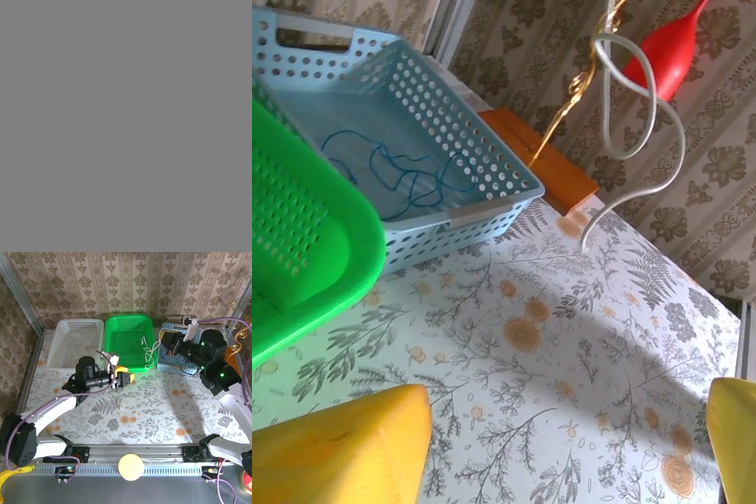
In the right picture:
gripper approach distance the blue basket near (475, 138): 42 cm
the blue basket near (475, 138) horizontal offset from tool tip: left 11 cm
